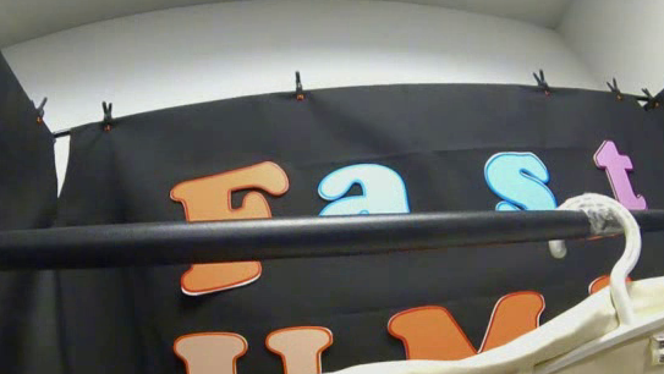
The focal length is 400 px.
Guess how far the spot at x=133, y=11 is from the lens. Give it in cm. 168.9 centimeters, roughly.
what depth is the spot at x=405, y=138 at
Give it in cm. Maybe 95.0 centimeters.
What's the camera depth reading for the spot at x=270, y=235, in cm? Maybe 14.3 centimeters.
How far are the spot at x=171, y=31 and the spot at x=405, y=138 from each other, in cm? ~129.7 centimeters
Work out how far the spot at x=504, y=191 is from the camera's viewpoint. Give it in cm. That's 85.7 centimeters.
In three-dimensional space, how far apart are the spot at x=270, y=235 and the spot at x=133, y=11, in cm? Roughly 213.5 centimeters in a straight line.
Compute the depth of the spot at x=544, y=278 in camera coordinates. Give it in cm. About 74.1 centimeters from the camera.
